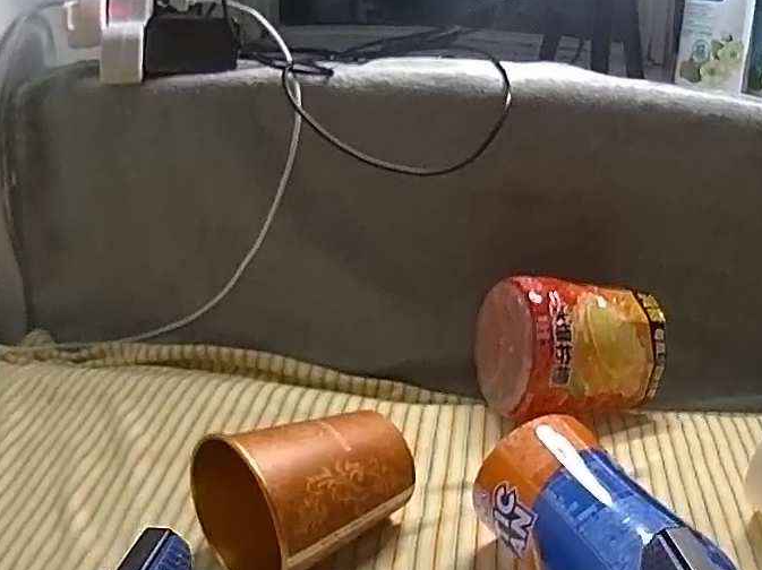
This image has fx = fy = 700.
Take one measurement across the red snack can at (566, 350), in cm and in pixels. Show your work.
Physical size ≈ 11.9 cm
Endpoints: (473, 350), (666, 350)
Size in pixels = 666 − 473 = 193 px
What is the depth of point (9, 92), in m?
0.43
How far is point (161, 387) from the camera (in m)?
0.43
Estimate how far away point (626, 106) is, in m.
0.41
